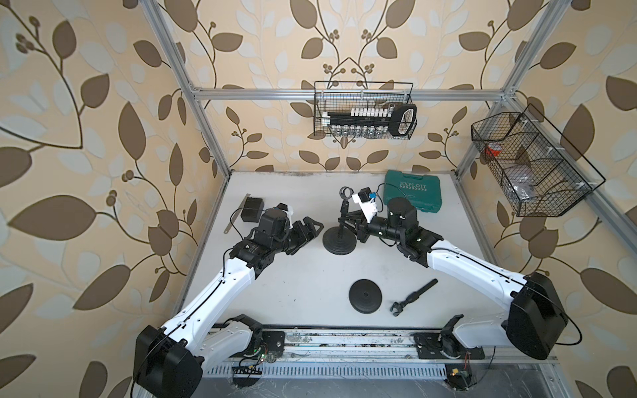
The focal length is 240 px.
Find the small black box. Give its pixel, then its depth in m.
(252, 205), 1.061 m
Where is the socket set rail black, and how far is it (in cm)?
(358, 122), 86.0 cm
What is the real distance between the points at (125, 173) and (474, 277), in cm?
88.5
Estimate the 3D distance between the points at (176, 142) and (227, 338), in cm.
68.4
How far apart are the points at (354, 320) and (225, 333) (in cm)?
42.0
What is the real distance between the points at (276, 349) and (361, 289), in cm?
33.1
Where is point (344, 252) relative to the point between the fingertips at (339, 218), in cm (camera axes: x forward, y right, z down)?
0.7, 1.5, 10.6
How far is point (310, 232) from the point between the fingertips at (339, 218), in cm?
11.0
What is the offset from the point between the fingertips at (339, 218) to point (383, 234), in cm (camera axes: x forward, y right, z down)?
-8.6, 11.3, 3.6
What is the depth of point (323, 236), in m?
0.802
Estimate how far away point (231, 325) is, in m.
0.632
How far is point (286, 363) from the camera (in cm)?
72.4
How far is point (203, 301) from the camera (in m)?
0.452
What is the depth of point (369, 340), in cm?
76.4
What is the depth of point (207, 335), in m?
0.446
